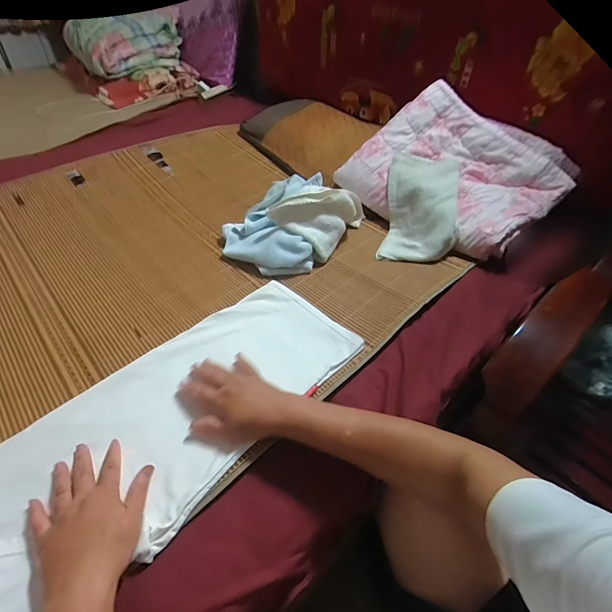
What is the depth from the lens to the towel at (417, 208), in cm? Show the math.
Opposite edges: (418, 156), (419, 262)
Physical size across the view: about 24.9 cm
Size in the image = sqrt((419 - 418)^2 + (262 - 156)^2) = 106 px
Focal length: about 340 px
Distance from the camera = focal length * physical size / size in the image = 340 * 24.9 / 106 = 79.9 cm
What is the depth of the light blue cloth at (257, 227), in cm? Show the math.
Opposite edges: (293, 175), (293, 275)
Physical size across the view: about 22.7 cm
Size in the image = 275 - 175 = 100 px
Distance from the camera = focal length * physical size / size in the image = 340 * 22.7 / 100 = 77.2 cm
